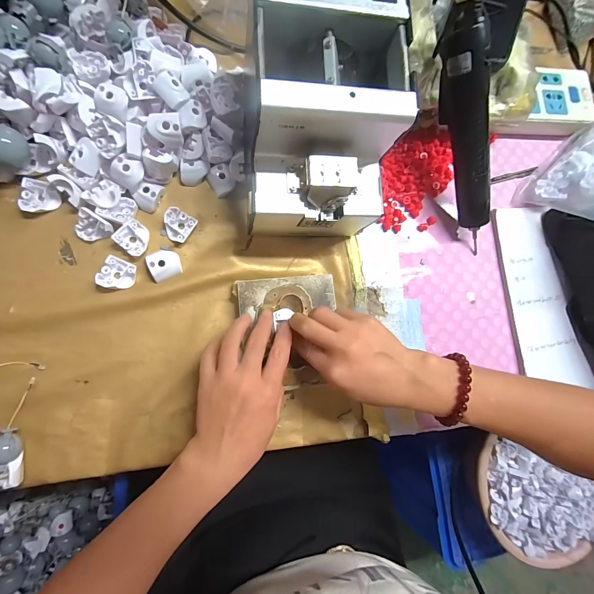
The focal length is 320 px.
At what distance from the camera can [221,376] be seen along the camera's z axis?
0.268 metres

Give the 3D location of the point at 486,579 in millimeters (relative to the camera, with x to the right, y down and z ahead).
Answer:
(755, 1132, 1364)

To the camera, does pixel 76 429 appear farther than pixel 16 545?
No

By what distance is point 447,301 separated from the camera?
0.408m

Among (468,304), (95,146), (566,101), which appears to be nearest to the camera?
(95,146)

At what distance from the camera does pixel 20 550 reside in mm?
502

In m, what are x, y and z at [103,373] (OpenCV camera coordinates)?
(-0.198, 0.077, 0.317)

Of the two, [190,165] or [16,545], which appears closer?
[190,165]

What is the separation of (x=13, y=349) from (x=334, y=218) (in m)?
0.341

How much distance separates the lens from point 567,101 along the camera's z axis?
0.460 meters

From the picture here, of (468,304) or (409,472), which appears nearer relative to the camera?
(468,304)

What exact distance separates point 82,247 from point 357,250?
303 millimetres

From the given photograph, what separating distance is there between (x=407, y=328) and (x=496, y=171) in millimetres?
265

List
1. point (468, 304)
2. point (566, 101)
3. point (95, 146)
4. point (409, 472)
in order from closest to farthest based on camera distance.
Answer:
point (95, 146) < point (468, 304) < point (566, 101) < point (409, 472)

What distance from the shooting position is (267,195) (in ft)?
0.936

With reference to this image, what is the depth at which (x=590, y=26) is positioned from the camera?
1.672 ft

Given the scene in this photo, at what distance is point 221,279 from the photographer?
0.339 meters

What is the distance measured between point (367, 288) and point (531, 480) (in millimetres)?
662

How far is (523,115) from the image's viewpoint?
0.387m

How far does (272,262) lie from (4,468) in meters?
0.312

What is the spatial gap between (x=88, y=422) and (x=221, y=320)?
6.43 inches

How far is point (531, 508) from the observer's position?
0.713 meters

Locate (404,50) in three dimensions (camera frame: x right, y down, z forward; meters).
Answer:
(0.088, -0.202, 0.258)
